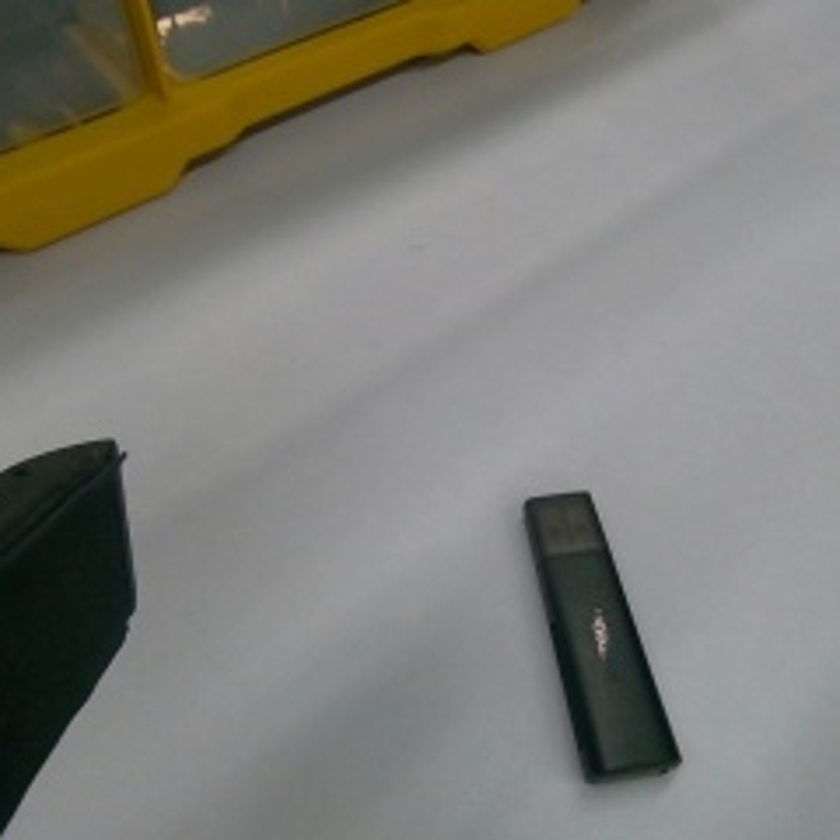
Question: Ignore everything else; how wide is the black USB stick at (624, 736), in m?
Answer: Around 0.016 meters

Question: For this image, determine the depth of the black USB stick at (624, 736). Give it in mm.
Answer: Around 145 millimeters

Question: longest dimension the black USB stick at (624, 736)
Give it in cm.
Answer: Around 5.9 centimeters

